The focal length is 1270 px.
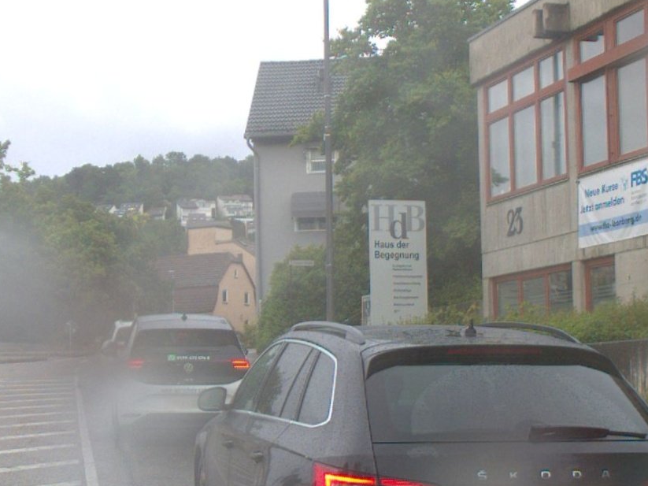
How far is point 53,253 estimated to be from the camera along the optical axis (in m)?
66.5

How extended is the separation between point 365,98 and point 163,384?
1760 cm

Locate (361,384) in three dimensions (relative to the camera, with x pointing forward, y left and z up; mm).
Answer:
(4626, -136, -494)

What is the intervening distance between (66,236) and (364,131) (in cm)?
4623

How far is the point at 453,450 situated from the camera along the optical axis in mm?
4639

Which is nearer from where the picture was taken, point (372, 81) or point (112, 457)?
point (112, 457)

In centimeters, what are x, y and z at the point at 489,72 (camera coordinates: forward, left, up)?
(2690, -343, 337)

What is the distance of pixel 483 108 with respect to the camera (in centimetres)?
2746

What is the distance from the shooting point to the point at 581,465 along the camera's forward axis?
177 inches

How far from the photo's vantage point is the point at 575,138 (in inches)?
935

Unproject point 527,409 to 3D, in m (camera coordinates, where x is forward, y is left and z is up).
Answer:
(4.55, -0.72, -0.57)

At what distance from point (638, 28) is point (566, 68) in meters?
1.69

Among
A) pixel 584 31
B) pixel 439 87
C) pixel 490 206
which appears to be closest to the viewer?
pixel 584 31

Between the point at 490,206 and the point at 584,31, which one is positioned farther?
the point at 490,206

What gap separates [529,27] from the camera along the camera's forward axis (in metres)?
25.3

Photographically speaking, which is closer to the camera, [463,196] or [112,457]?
[112,457]

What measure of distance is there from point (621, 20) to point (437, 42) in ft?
31.3

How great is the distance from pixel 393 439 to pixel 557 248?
20071mm

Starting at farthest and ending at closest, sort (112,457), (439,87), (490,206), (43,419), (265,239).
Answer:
(265,239)
(439,87)
(490,206)
(43,419)
(112,457)

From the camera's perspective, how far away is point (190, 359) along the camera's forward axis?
14883 millimetres

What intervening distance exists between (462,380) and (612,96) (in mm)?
18792

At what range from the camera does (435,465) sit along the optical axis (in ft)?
14.9

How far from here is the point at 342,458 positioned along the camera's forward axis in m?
4.52
